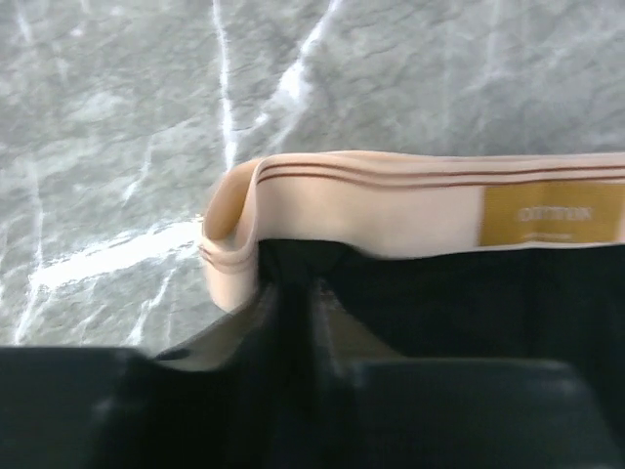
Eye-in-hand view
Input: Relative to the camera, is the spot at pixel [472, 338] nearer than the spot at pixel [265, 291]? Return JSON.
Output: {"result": false}
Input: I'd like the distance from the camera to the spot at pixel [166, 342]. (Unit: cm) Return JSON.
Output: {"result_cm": 15.4}
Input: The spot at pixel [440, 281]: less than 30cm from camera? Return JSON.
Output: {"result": true}
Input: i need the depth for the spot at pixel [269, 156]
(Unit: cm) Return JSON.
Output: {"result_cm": 13.7}
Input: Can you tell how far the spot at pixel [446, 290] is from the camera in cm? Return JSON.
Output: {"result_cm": 14.8}
